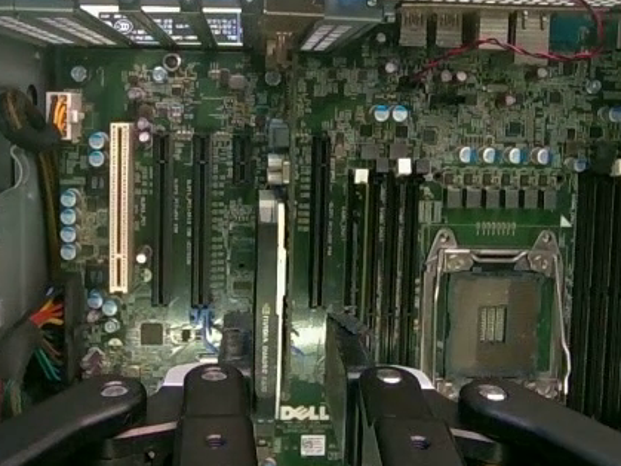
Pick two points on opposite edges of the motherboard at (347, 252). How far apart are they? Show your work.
True size ≈ 27.0 cm
Edges: (82, 281), (590, 226)
Apparent size = √((590 - 82)² + (281 - 226)²) = 511 px
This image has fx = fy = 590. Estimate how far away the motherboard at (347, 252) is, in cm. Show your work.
Distance = focal length · true size / apparent size = 590 · 27.0 / 511 = 31.2 cm
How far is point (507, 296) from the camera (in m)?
0.311
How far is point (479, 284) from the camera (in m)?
0.310
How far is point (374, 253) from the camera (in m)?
0.307
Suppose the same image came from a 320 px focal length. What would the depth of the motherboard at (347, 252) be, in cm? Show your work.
Distance = focal length · true size / apparent size = 320 · 27.0 / 511 = 16.9 cm
